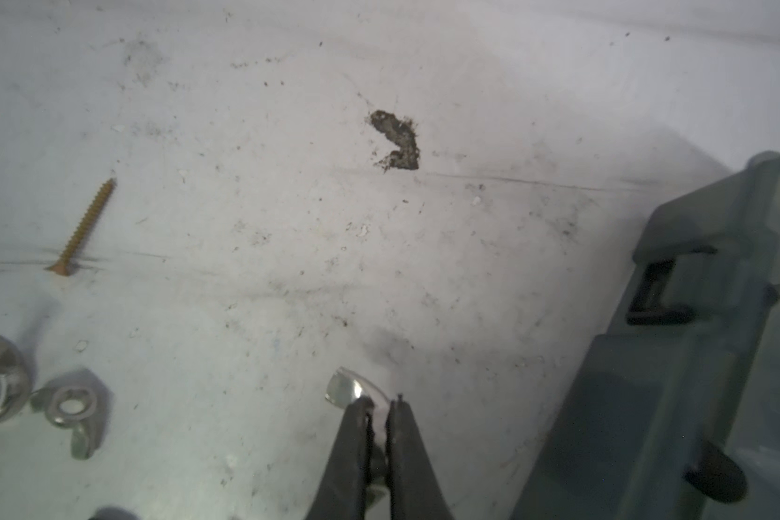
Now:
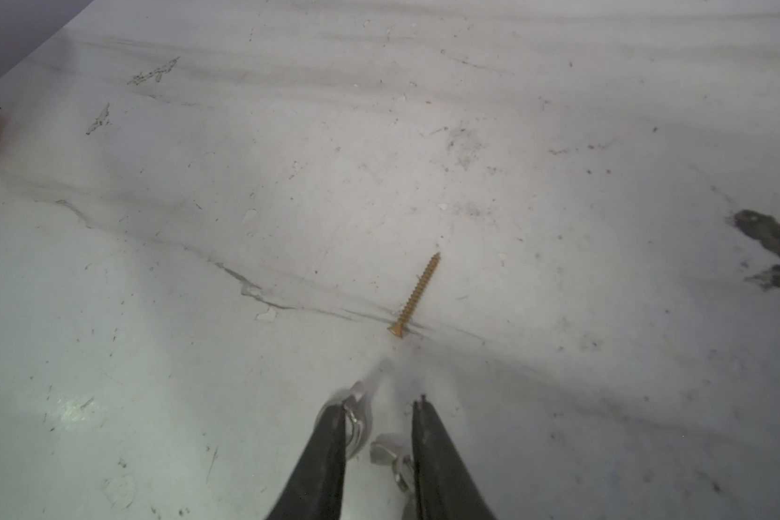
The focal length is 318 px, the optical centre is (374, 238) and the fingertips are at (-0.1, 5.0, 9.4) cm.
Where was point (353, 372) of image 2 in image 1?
[8, 328]
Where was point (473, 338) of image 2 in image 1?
[153, 258]
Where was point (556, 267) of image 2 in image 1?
[235, 175]
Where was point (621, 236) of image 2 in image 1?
[289, 141]
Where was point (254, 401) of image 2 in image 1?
out of view
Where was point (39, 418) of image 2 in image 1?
out of view
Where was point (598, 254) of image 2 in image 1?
[270, 159]
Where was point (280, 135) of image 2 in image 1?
out of view
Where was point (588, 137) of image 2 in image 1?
[267, 50]
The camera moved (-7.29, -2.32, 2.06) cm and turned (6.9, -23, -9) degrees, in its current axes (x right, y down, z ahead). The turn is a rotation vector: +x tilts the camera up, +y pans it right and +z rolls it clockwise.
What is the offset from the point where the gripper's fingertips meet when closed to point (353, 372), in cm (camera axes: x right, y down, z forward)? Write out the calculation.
Same point in image 1: (8, 328)
Lens distortion: small
With the camera's turn undone = (8, 328) rotated by (-6.9, 23, 9) degrees = (205, 304)
Disparity in x = 205 - 353 = -148 px
Pixels from centre = 205 - 374 = -169 px
Depth = (focal length * move right - pixels from centre * move ahead) / disparity = (318 * (-7.29) - (-169) * 2.06) / (-148) = (-2318.22 - (-348.14)) / (-148) = -1970.08 / (-148) = 13.3 cm
Right of the camera ≈ -0.9 cm
Down from the camera ≈ 5.3 cm
From the fingertips = (right, down, depth) - fingertips = (-0.9, 5.3, 13.3) - (-0.1, 5.0, 9.4) = (-0.8, 0.3, 3.9) cm
Between the fingers? no
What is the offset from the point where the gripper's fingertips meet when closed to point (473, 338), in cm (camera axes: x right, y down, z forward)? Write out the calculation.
Same point in image 1: (153, 258)
Lens distortion: small
With the camera's turn undone = (153, 258) rotated by (-6.9, 23, 9) degrees = (303, 270)
Disparity in x = 303 - 473 = -170 px
Pixels from centre = 303 - 374 = -71 px
Depth = (focal length * move right - pixels from centre * move ahead) / disparity = (318 * (-7.29) - (-71) * 2.06) / (-170) = (-2318.22 - (-146.26)) / (-170) = -2171.96 / (-170) = 12.8 cm
Right of the camera ≈ 4.0 cm
Down from the camera ≈ 3.8 cm
From the fingertips = (right, down, depth) - fingertips = (4.0, 3.8, 12.8) - (-0.1, 5.0, 9.4) = (4.1, -1.2, 3.4) cm
Between the fingers? no
